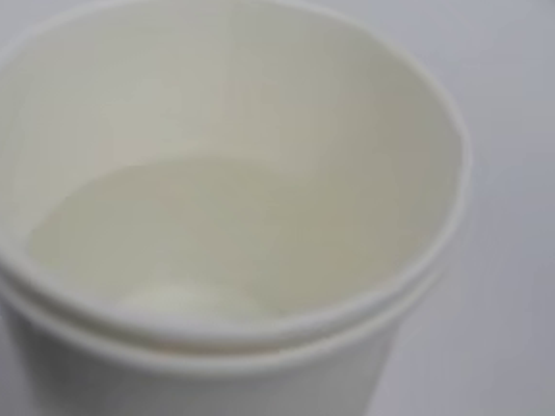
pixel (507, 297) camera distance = 23 cm
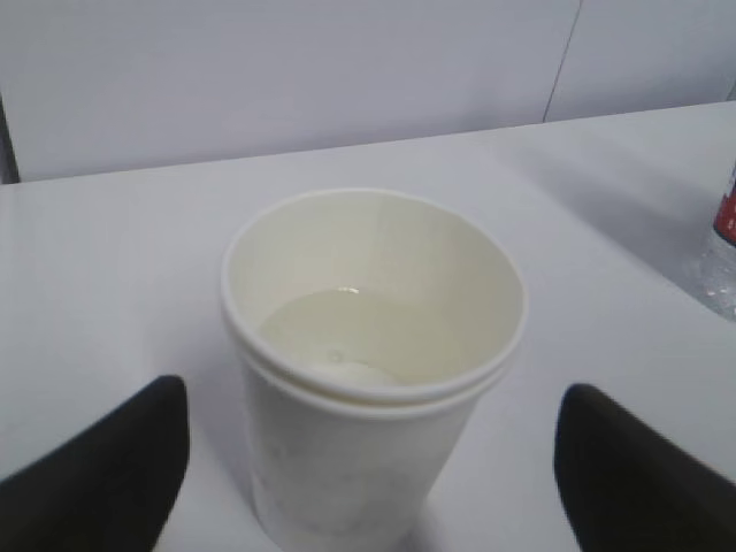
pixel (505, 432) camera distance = 20 cm
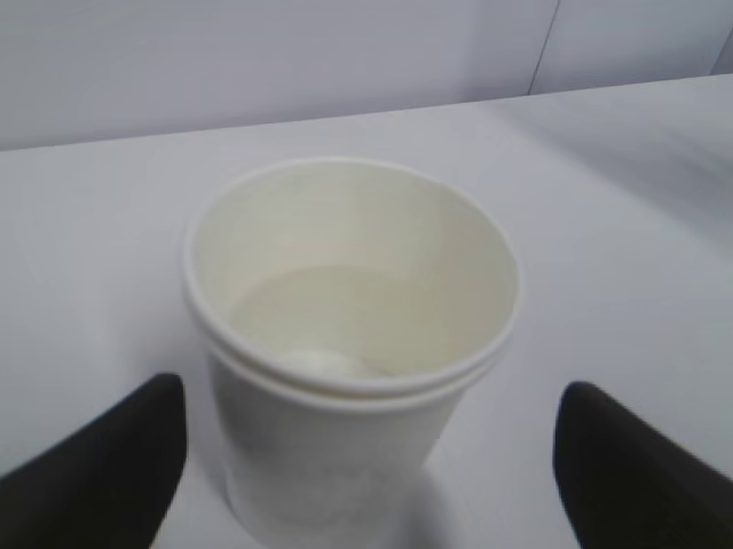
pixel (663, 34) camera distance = 54 cm
